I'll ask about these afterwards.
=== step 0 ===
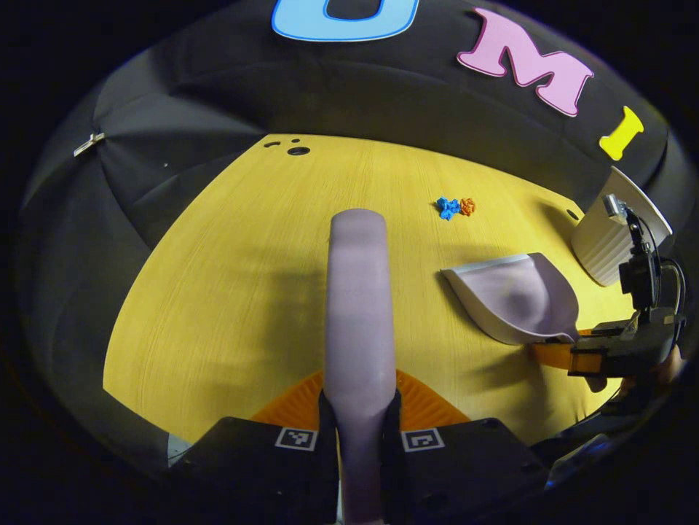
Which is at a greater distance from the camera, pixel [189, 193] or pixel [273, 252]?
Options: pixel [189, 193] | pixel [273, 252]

pixel [189, 193]

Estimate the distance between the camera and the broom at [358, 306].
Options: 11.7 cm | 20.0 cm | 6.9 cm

11.7 cm

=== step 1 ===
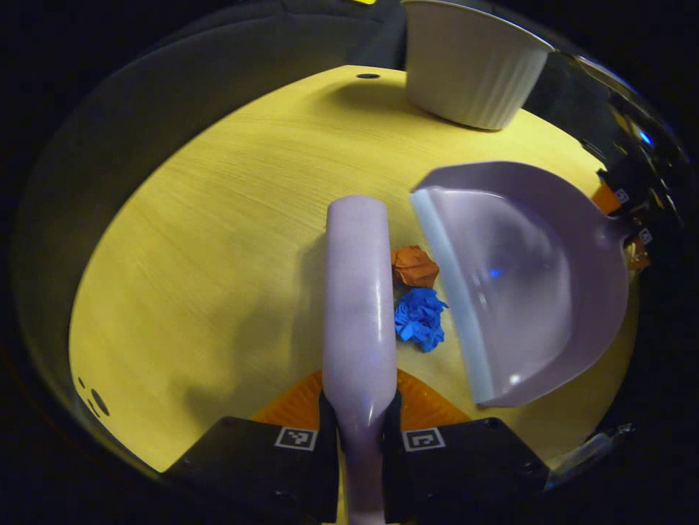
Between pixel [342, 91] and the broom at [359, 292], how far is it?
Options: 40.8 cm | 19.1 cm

40.8 cm

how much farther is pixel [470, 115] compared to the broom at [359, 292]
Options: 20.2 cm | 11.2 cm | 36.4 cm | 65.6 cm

11.2 cm

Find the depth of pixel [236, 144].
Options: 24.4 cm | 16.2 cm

24.4 cm

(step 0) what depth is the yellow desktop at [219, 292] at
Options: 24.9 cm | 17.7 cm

24.9 cm

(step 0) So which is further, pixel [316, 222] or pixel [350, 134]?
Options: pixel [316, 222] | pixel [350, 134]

pixel [350, 134]

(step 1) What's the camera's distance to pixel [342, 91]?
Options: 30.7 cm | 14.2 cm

30.7 cm

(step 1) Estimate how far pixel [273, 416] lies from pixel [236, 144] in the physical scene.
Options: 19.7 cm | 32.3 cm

32.3 cm

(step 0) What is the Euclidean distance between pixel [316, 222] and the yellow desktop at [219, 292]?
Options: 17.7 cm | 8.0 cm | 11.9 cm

17.7 cm

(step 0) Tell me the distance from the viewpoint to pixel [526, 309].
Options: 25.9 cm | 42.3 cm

25.9 cm

